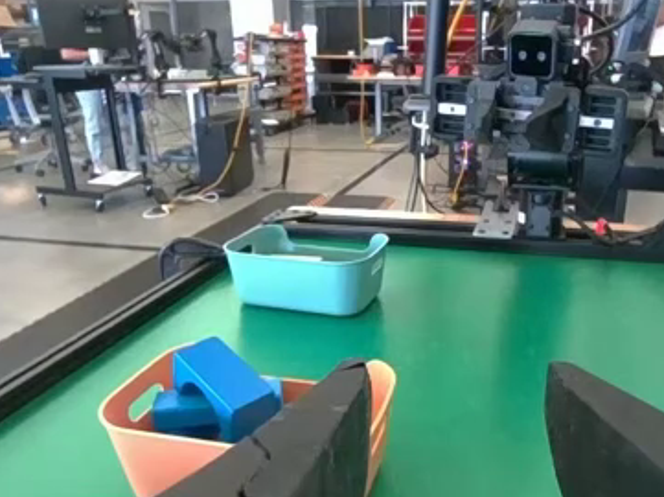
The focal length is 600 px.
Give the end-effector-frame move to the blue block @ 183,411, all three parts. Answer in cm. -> 13.8 left / 12.9 down / 19.5 forward
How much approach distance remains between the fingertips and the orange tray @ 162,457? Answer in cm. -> 16.4
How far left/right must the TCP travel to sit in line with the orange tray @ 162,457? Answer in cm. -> 13.8 left
